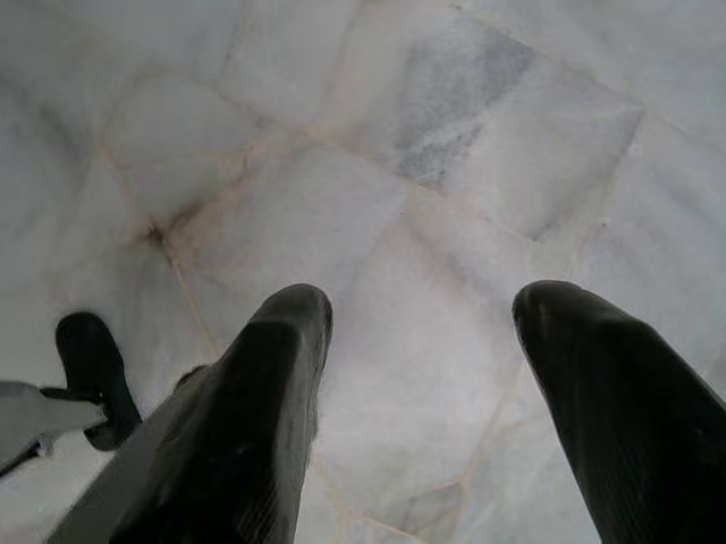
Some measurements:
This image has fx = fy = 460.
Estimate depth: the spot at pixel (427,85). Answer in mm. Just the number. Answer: 642
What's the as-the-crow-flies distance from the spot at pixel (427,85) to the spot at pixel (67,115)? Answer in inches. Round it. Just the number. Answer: 19
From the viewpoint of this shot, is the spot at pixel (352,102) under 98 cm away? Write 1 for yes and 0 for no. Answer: 1
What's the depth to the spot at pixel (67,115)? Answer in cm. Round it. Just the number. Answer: 62
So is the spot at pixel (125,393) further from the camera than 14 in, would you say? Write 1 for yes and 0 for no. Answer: 1
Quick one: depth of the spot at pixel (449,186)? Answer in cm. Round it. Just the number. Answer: 65
